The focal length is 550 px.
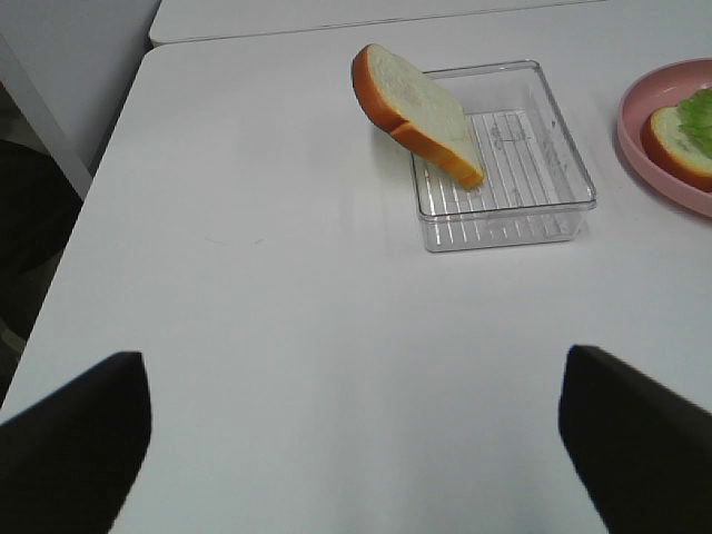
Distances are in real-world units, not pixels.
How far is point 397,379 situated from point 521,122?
300 millimetres

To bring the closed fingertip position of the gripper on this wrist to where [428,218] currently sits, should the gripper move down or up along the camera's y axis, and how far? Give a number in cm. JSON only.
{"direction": "up", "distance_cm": 5.0}

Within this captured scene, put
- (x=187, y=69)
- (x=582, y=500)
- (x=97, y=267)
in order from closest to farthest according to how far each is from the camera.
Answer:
(x=582, y=500) → (x=97, y=267) → (x=187, y=69)

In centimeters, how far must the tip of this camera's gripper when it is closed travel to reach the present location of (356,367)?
27.1

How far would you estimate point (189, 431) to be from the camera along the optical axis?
36.8 cm

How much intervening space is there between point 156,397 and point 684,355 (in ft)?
1.187

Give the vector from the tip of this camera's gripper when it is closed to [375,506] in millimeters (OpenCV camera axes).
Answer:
(13, 124, 205)

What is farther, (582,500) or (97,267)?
(97,267)

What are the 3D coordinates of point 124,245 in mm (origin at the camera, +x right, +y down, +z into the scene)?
(-200, 2, 482)

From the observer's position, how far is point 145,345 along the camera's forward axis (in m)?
0.414

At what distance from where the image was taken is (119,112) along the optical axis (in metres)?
0.654

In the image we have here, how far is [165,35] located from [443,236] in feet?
1.599

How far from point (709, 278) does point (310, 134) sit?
0.367 m

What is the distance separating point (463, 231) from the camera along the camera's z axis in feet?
1.423

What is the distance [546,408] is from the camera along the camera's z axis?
0.356m

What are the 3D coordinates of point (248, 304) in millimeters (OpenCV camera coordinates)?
(-82, 48, 430)

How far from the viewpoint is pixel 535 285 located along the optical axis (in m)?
0.419

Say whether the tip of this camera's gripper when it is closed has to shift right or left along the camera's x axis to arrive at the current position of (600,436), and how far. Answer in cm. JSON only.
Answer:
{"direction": "right", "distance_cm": 4.7}

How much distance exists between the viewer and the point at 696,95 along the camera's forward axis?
0.482m

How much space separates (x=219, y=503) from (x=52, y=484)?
11.10 inches

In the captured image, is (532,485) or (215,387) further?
(215,387)

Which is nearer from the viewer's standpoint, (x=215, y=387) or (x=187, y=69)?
(x=215, y=387)

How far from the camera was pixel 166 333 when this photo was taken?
41.9 centimetres

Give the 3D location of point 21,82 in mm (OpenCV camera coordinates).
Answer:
(-295, -142, 493)

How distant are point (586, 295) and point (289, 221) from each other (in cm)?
24.7

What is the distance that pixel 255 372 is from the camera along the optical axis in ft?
1.283

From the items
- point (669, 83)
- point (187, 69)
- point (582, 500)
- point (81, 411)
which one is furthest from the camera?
point (187, 69)
